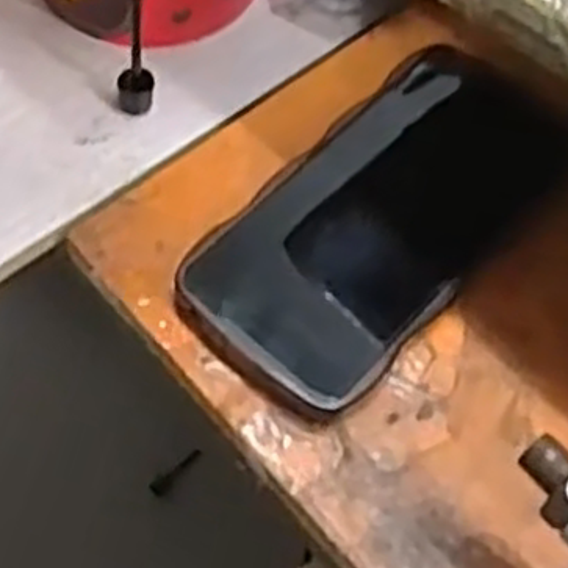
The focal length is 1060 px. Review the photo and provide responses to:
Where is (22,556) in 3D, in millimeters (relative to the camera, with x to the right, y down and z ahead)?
(-261, 268, 1076)

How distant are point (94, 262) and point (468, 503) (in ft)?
0.512

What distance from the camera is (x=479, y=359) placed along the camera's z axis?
395 mm

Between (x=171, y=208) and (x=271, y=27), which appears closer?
(x=171, y=208)

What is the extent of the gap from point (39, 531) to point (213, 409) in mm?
767

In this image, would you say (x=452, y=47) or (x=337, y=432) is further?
(x=452, y=47)

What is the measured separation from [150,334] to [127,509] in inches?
29.03

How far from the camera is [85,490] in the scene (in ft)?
3.590

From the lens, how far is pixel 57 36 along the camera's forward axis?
1.477 feet

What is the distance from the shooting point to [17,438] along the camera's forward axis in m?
1.101

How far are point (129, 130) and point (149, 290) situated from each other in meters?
0.078

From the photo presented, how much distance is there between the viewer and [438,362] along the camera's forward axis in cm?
39.2

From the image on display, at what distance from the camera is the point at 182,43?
462 millimetres

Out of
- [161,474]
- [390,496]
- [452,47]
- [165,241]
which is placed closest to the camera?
[390,496]

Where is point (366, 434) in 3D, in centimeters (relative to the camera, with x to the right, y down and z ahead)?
(2.7, 5.0, 37.5)

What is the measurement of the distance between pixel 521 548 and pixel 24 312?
2.744 feet

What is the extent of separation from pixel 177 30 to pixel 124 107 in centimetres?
5.2

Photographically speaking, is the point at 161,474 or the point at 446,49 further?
the point at 161,474

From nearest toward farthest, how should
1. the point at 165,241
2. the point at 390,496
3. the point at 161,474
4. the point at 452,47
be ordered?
the point at 390,496, the point at 165,241, the point at 452,47, the point at 161,474

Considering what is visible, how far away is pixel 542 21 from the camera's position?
305 millimetres

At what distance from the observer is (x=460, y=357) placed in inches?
15.51

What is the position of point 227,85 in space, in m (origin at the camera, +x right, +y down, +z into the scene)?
(-0.024, -0.085, 0.451)

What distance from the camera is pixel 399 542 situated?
0.361 m
